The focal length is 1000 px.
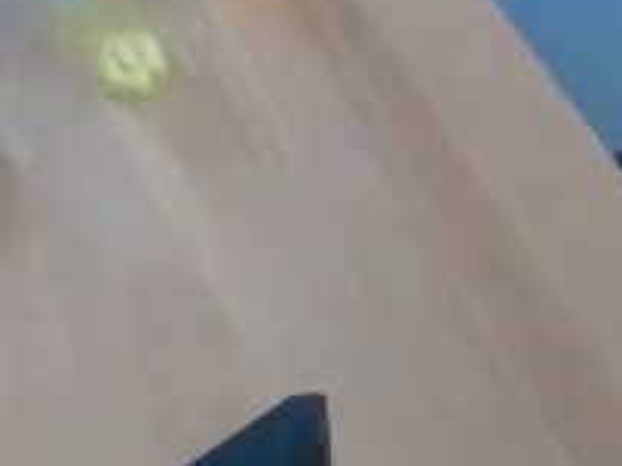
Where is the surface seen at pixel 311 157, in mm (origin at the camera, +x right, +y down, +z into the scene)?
(1, -22, 299)

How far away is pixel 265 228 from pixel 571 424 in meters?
0.104

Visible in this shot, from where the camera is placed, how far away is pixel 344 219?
0.290 m

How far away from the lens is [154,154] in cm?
30.7

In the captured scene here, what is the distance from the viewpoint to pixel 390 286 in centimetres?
28.0

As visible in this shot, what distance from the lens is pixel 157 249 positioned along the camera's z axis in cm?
29.5

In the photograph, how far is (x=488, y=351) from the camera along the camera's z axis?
26.9cm

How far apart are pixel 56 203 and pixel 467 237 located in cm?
12.1

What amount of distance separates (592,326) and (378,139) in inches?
3.33

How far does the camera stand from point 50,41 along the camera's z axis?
0.328 metres

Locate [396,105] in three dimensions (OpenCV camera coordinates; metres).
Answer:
(0.027, -0.038, 0.302)

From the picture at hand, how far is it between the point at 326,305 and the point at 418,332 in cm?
2.7

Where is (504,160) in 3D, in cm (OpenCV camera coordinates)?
(5.8, -2.1, 28.9)

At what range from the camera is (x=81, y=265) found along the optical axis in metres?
0.297

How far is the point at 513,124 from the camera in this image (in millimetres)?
294

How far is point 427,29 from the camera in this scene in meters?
0.310

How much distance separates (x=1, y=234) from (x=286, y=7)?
11.0 centimetres
